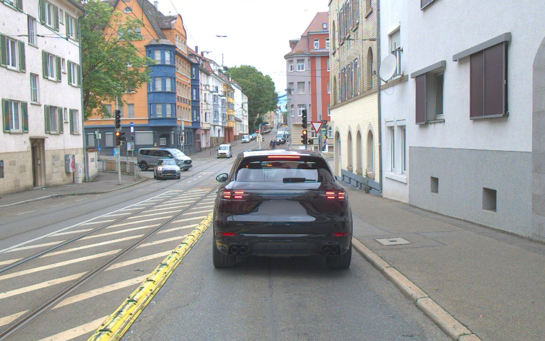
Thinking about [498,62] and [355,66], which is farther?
[355,66]

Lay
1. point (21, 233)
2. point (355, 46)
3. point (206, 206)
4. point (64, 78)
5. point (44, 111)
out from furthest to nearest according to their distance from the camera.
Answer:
point (64, 78)
point (44, 111)
point (355, 46)
point (206, 206)
point (21, 233)

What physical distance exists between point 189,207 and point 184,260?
1026cm

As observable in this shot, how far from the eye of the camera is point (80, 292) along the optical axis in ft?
22.0

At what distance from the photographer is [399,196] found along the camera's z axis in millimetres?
18578

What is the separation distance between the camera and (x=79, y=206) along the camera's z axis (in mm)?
20707

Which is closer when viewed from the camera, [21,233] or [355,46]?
[21,233]

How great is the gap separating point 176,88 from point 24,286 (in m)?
70.9

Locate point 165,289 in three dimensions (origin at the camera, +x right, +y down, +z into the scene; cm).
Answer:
(-128, 136, 671)

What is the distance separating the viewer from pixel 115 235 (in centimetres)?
1185

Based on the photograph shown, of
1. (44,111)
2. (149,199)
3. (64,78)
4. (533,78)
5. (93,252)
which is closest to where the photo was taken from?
(533,78)

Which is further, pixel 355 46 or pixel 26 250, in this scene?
pixel 355 46

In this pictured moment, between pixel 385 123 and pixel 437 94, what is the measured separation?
18.1 feet

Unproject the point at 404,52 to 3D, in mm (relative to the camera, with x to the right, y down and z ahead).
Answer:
(4130, -3504, 17421)

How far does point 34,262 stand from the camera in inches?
346

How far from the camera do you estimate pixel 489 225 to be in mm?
10860

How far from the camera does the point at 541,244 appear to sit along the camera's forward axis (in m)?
8.61

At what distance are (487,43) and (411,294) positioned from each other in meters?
5.86

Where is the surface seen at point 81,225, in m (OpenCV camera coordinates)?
(-4.77, 1.30, 14.01)

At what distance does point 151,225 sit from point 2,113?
16.2 meters

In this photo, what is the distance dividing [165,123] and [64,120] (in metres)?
40.1

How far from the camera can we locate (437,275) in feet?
23.1

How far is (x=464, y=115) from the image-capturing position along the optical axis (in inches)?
476
